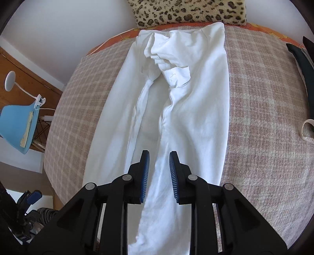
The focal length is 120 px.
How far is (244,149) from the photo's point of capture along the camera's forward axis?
0.403ft

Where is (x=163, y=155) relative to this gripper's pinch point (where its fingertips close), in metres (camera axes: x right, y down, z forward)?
(0.006, 0.003, 0.020)

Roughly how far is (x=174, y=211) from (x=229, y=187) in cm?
9.5

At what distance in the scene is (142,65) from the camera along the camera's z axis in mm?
227

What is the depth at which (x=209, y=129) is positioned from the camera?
0.461ft

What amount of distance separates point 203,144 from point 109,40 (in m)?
0.555

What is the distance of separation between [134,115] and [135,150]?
5.6 centimetres

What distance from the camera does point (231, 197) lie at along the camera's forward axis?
0.055 m

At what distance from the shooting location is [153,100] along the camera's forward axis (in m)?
0.190

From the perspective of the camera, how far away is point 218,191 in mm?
66

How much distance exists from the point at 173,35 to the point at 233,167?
0.813ft

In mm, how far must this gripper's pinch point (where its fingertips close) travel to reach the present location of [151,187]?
42

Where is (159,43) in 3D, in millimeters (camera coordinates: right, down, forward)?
(5, -147, 185)

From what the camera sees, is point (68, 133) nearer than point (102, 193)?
No

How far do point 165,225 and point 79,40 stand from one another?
0.950m

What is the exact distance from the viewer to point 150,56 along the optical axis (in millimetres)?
191

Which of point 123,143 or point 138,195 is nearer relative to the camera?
point 138,195

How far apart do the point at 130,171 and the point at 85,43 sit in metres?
0.851

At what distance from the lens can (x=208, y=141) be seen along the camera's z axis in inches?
5.38

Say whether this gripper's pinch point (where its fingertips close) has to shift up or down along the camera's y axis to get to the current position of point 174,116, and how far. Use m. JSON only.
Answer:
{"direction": "up", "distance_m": 0.048}

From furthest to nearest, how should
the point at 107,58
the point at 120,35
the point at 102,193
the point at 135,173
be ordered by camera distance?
the point at 120,35 → the point at 107,58 → the point at 135,173 → the point at 102,193

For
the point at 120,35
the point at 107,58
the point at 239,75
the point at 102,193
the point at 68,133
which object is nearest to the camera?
the point at 102,193

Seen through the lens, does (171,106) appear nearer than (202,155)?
No

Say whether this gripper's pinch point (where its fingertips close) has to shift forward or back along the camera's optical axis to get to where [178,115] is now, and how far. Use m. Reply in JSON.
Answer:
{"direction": "forward", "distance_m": 0.036}

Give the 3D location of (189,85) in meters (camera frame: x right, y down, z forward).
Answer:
(0.048, -0.059, 0.174)

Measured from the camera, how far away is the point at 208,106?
15.0 centimetres

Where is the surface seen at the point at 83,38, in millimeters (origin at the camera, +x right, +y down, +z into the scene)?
(-453, -536, 501)
